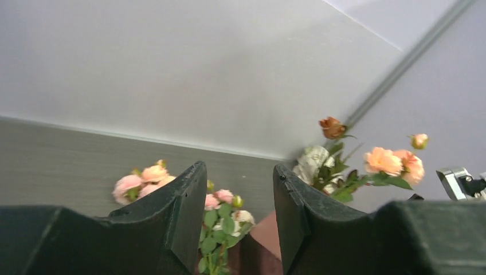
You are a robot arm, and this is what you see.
Please estimate the fingertips' distance from the flower near (381, 161). Use centimetres.
43.9 cm.
